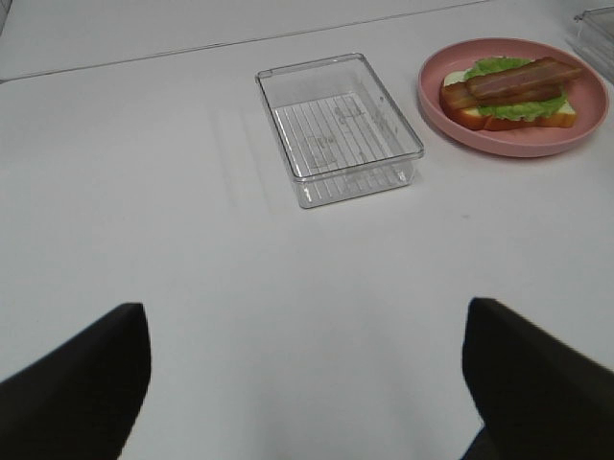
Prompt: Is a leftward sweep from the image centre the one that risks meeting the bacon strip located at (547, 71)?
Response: no

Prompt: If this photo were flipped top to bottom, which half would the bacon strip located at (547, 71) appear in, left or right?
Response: right

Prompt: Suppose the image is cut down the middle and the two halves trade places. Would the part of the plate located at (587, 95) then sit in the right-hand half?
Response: no

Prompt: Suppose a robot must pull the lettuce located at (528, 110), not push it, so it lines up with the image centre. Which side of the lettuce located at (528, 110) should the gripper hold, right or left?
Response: left

